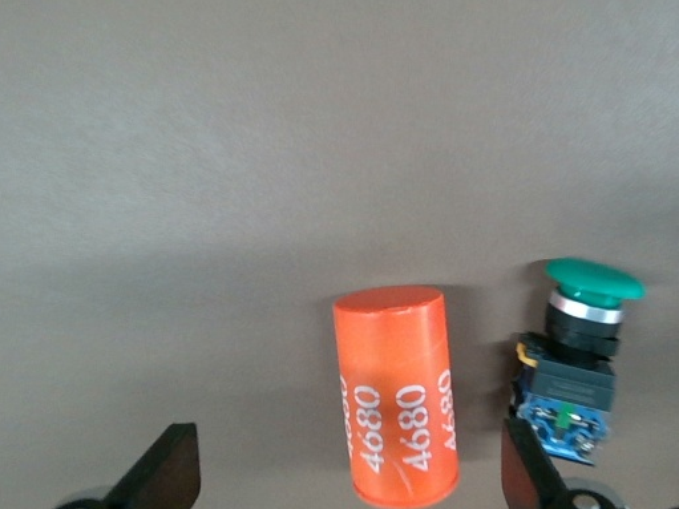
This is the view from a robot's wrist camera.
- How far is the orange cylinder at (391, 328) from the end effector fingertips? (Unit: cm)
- 4.4 cm
